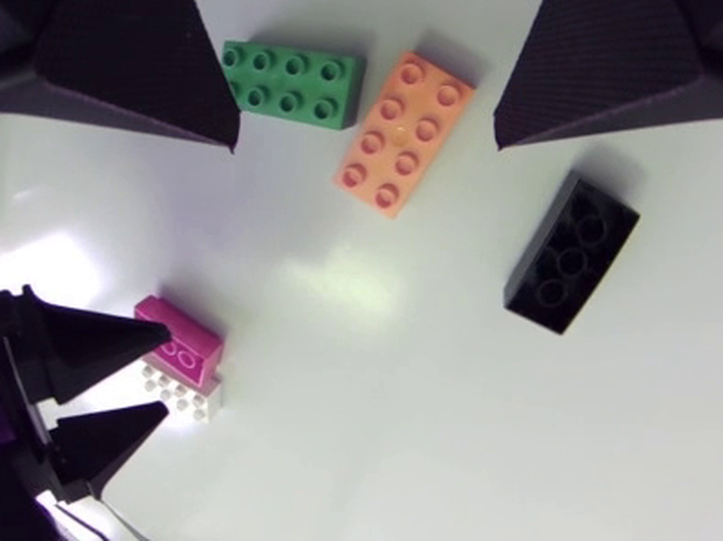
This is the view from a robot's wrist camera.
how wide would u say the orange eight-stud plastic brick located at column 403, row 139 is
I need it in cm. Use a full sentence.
The width of the orange eight-stud plastic brick located at column 403, row 139 is 3.2 centimeters.
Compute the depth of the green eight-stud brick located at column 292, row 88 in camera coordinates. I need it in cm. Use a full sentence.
The distance from the camera to the green eight-stud brick located at column 292, row 88 is 16.2 centimeters.
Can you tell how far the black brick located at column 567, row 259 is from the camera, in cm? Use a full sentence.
The estimated depth of the black brick located at column 567, row 259 from the camera is 16.1 centimeters.
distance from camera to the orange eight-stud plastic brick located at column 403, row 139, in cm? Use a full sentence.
The orange eight-stud plastic brick located at column 403, row 139 lies at roughly 15.9 centimeters from the camera.
